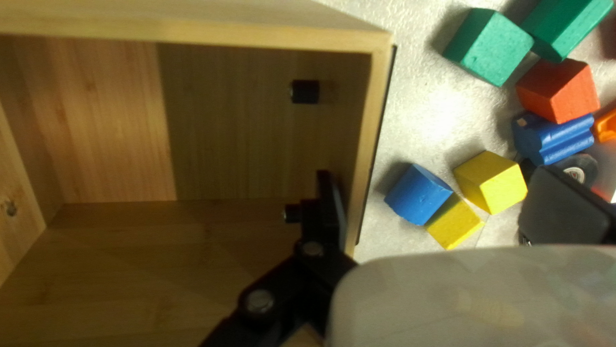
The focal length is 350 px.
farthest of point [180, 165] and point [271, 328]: point [180, 165]
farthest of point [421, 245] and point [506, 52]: point [421, 245]
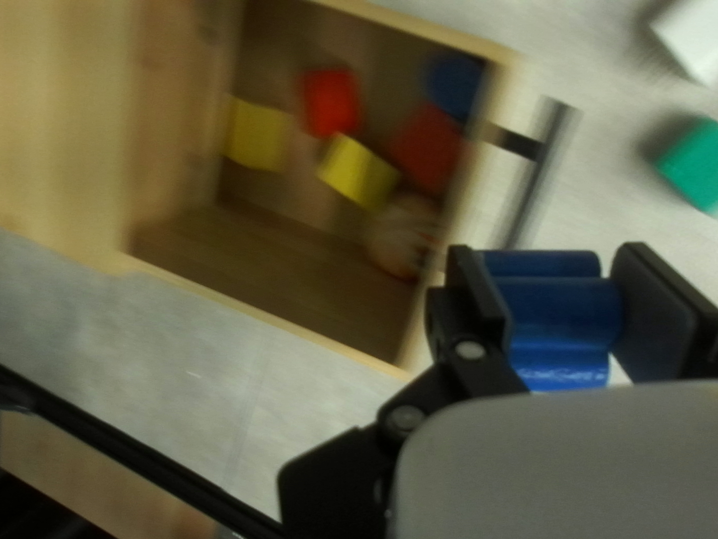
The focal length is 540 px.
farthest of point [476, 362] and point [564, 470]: point [476, 362]
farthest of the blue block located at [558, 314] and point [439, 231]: point [439, 231]
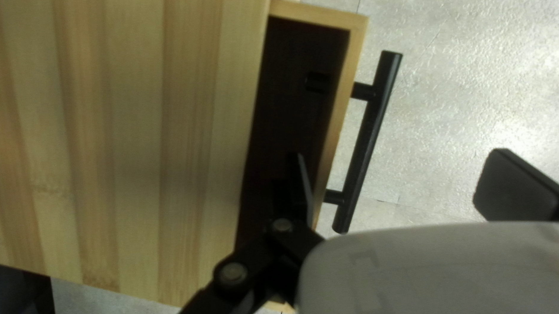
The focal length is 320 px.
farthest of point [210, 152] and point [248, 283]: point [210, 152]
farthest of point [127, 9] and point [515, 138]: point [515, 138]
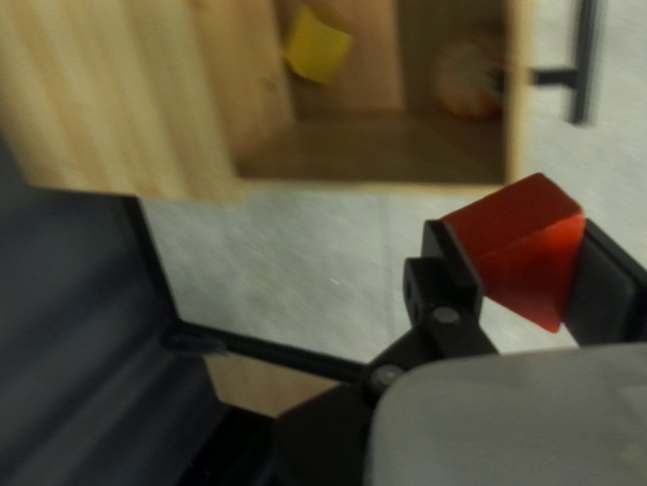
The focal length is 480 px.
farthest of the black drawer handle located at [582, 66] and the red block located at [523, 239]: black drawer handle
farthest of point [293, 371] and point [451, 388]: point [293, 371]
